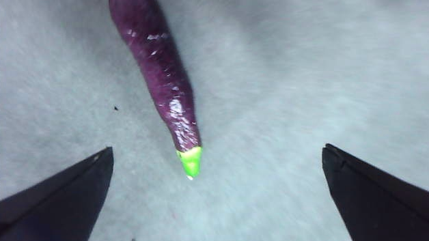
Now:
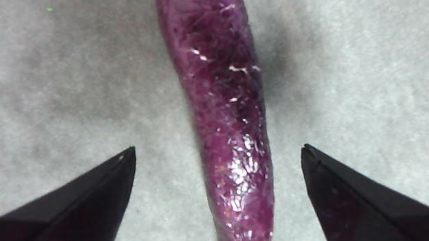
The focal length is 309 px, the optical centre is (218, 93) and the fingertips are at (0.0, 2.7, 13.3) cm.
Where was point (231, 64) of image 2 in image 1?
[149, 35]
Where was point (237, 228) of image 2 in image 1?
[174, 119]
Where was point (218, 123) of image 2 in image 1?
[149, 65]
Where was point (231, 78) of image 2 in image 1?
[150, 43]
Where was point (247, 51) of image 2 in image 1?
[157, 27]
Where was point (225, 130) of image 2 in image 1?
[153, 68]
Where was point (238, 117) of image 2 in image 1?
[158, 61]
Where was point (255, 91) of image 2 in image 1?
[165, 46]
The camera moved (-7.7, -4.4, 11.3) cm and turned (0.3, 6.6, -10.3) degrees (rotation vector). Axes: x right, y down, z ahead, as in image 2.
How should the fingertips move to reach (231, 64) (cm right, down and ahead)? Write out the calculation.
In image 1: (149, 35)
Lens distortion: small
Without the rotation = (149, 35) rotated by (-0.3, -6.6, 10.3) degrees = (123, 20)
Shift in x = 123 − 231 = -108 px
Pixels from centre = 123 − 218 = -95 px
Depth = (focal length × move right − pixels from centre × move ahead) ÷ shift = (309 × (-7.7) − (-95) × 11.3) ÷ (-108) = (-2379.3 − (-1073.5)) ÷ (-108) = -1305.8 ÷ (-108) = 12.1 cm
Right of the camera = (x − centre x) × depth ÷ focal length = (231 − 218) × 12.1 ÷ 309 = 0.5 cm
Down from the camera = (y − centre y) × depth ÷ focal length = (64 − 93) × 12.1 ÷ 309 = -1.1 cm
From the fingertips = (right, down, depth) − fingertips = (0.5, -1.1, 12.1) − (0.0, 2.7, 13.3) = (0.5, -3.8, -1.2) cm
Between the fingers? no
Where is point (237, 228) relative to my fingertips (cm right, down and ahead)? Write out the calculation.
In image 1: (174, 119)
Lens distortion: small
Without the rotation = (174, 119) rotated by (-0.3, -6.6, 10.3) degrees = (133, 110)
Shift in y = 110 − 228 = -118 px
Pixels from centre = 110 − 93 = 17 px
Depth = (focal length × move down − pixels from centre × move ahead) ÷ shift = (309 × (-4.4) − 17 × 11.3) ÷ (-118) = (-1359.6 − 192.1) ÷ (-118) = -1551.7 ÷ (-118) = 13.2 cm
Right of the camera = (x − centre x) × depth ÷ focal length = (237 − 218) × 13.2 ÷ 309 = 0.8 cm
Down from the camera = (y − centre y) × depth ÷ focal length = (228 − 93) × 13.2 ÷ 309 = 5.8 cm
From the fingertips = (right, down, depth) − fingertips = (0.8, 5.8, 13.2) − (0.0, 2.7, 13.3) = (0.8, 3.1, -0.1) cm
Between the fingers? no
